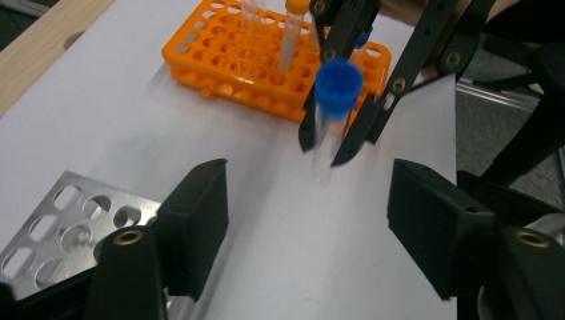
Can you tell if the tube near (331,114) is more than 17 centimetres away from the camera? nope
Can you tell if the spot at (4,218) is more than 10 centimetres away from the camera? yep
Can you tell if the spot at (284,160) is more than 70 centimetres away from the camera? nope
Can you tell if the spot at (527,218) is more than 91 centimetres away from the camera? nope
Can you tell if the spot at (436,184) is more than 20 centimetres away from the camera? nope
